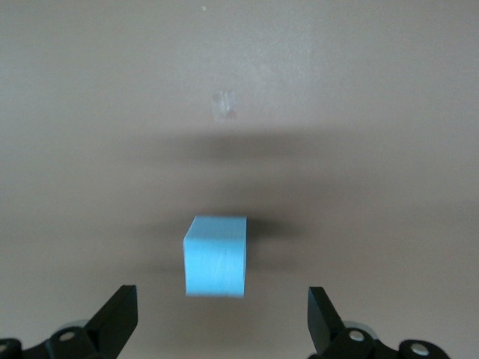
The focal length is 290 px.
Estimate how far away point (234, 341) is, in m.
0.383
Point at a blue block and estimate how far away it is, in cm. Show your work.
Location: (215, 239)
Opposite edges: (184, 256), (245, 256)
Span in pixels = 245 - 184 = 61 px
Real span: about 5.5 cm
Depth = focal length * real span / span in pixels = 290 * 5.5 / 61 = 26.1 cm
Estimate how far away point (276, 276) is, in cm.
35.2
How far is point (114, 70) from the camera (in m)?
0.290
